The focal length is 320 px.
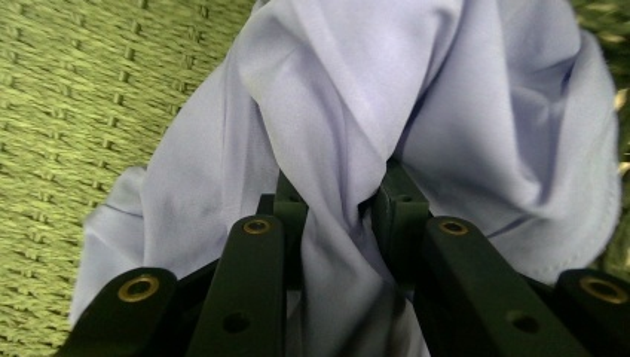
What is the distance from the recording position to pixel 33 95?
0.143m

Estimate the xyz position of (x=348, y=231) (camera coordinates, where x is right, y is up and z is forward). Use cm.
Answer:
(0.9, -1.5, 9.1)

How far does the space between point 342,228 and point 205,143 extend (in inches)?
2.32

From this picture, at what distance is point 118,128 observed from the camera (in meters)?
0.144

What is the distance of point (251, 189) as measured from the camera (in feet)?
0.349

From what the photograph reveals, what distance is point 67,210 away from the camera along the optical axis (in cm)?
15.2

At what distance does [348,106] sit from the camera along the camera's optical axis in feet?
0.285

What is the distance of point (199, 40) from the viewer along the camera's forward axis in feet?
0.452

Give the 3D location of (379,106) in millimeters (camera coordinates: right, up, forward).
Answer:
(18, 20, 88)

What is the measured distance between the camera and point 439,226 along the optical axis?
0.075 meters

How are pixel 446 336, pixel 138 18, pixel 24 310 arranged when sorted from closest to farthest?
1. pixel 446 336
2. pixel 138 18
3. pixel 24 310

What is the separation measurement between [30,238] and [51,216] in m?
0.016

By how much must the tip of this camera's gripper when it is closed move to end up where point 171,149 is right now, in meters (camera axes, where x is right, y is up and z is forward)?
(-0.058, 0.006, 0.012)

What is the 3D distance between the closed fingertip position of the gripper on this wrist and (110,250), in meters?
0.105

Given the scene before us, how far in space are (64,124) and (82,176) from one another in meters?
0.024

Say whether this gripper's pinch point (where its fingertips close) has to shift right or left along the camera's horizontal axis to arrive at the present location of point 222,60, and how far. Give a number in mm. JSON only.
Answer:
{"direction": "left", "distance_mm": 45}

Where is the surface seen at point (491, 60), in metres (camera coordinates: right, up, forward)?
(0.050, 0.033, 0.090)

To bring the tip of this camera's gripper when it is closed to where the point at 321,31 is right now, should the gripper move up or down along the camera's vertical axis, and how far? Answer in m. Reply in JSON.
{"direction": "up", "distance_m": 0.034}

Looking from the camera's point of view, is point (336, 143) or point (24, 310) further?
point (24, 310)

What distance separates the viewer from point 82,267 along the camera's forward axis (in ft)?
0.472

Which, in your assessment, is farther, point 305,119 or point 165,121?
point 165,121

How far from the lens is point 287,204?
0.084m

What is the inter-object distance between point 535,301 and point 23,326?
0.728 feet

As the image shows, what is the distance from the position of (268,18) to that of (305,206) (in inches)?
2.11

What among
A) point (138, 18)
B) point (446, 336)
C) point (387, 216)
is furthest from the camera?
point (138, 18)

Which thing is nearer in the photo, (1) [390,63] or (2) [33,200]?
(1) [390,63]

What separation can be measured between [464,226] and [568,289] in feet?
0.072
